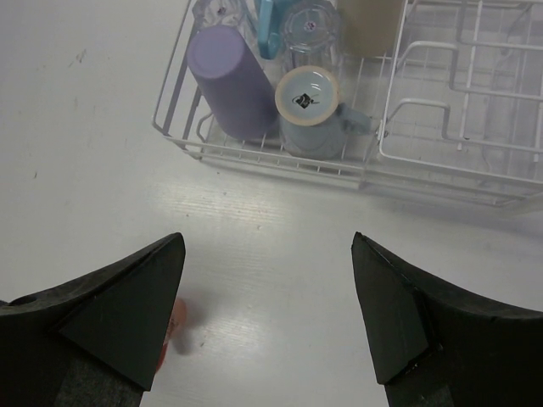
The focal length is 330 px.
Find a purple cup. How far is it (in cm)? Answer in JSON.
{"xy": [238, 92], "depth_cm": 34.5}
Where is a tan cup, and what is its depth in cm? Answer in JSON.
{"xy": [370, 20], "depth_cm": 37.3}
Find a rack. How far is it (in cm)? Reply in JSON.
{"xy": [453, 101], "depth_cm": 45.1}
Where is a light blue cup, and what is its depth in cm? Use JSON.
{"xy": [317, 123], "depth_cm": 32.9}
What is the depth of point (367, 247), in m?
0.124
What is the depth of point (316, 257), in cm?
44.6
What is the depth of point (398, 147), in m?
0.453
